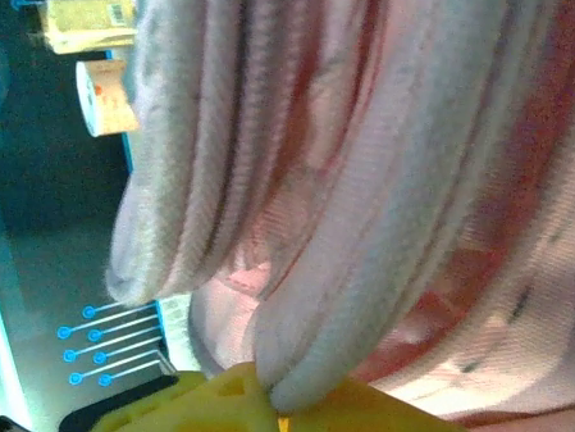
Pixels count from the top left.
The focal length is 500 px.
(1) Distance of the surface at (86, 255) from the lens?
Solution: About 28.1 inches.
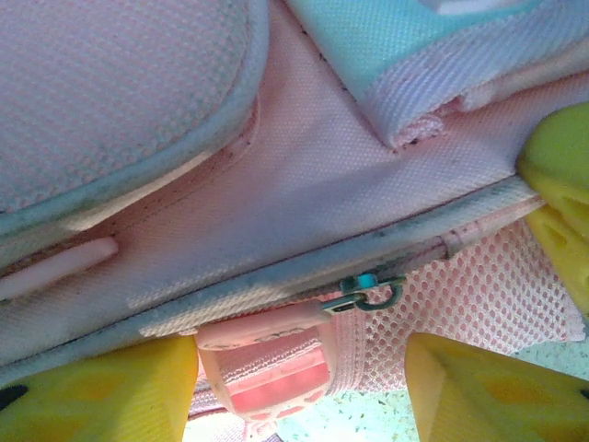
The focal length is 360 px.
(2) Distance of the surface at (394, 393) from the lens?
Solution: About 7.4 inches.
